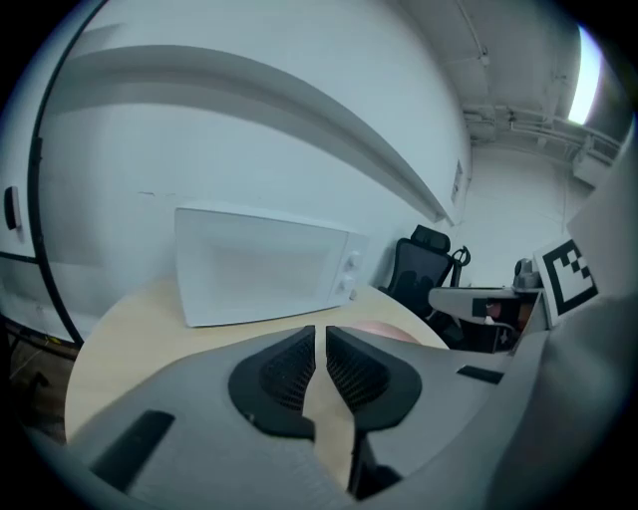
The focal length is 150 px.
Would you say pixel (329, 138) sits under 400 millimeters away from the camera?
no
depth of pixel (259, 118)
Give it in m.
0.463 meters.
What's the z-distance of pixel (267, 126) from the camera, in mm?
The camera is 492 millimeters from pixel (267, 126).
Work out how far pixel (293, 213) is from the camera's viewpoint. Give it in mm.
It's 705 millimeters away.
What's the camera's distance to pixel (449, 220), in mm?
It's roughly 1749 millimeters from the lens.
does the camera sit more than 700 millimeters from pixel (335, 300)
no
